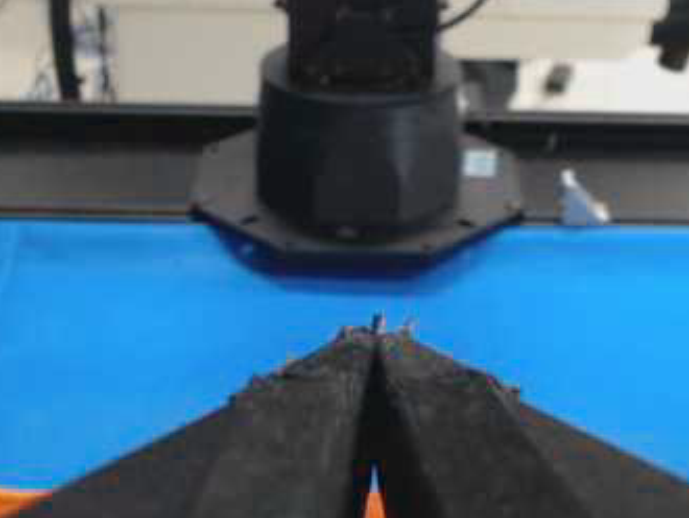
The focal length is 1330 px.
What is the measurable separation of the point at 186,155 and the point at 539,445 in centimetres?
85.7

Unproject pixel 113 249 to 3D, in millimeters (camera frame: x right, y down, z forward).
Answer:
(-141, -6, 810)

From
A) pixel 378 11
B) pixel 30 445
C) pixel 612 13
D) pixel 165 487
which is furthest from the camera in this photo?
pixel 612 13

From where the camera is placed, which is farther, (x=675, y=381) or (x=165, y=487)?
(x=675, y=381)

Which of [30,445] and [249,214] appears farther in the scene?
[249,214]

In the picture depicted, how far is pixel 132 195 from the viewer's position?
0.884 metres

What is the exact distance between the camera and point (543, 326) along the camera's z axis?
0.737 metres

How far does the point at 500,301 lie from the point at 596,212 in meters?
0.130

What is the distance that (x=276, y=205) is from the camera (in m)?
0.832

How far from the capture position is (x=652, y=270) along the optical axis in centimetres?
79.5

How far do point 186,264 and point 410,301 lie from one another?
0.138 m

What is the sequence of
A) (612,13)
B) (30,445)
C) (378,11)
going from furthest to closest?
(612,13) → (378,11) → (30,445)

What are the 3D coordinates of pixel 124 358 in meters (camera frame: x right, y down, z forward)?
(-0.117, 0.052, 0.701)

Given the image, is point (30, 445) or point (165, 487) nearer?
point (165, 487)

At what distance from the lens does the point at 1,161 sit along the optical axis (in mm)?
927

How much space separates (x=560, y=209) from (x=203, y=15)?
703 mm

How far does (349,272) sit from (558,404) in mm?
172

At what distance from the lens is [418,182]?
0.806 metres

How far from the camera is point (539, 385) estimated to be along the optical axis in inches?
26.90

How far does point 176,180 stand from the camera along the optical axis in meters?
0.906

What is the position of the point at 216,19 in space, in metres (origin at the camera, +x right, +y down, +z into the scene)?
(-0.141, -0.262, 1.468)

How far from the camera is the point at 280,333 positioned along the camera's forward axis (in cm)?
72.5

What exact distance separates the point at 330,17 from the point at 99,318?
8.57 inches
